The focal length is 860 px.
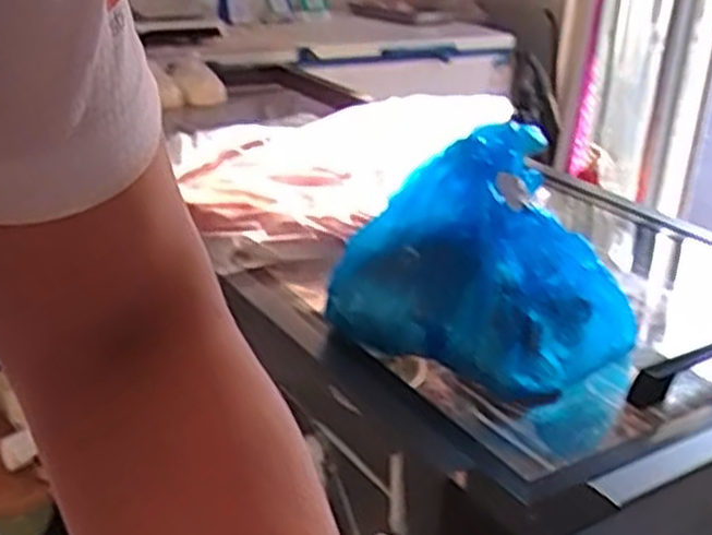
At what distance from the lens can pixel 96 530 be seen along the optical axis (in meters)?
0.32

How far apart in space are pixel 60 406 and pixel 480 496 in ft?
1.83

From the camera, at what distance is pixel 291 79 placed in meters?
2.77

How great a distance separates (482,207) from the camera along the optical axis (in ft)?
3.41

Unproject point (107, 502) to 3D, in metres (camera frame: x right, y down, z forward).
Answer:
(-0.090, 0.086, 0.319)

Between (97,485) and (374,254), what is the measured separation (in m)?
0.73

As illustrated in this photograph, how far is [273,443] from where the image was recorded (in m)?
0.32

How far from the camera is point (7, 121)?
0.25m

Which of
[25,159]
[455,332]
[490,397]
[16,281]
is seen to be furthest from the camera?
[490,397]

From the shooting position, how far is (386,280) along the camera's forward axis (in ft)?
3.32

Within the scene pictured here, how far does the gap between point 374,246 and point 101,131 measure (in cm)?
78.1

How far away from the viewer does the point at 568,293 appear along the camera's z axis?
104.7cm

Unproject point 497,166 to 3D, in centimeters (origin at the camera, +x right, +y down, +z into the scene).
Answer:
(17.4, -12.4, 105.4)

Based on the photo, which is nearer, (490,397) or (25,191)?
(25,191)

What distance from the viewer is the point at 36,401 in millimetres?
338

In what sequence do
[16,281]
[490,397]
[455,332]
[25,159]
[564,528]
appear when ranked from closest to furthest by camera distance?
[25,159] → [16,281] → [564,528] → [455,332] → [490,397]

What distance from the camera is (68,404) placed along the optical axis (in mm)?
330

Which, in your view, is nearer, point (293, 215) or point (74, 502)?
point (74, 502)

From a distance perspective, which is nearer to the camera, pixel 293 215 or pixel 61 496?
pixel 61 496

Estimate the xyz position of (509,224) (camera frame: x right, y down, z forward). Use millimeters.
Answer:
(189, -53, 1052)

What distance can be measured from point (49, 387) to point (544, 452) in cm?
114.6

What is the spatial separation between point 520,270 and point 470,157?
0.503 ft

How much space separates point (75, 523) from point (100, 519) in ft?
0.05
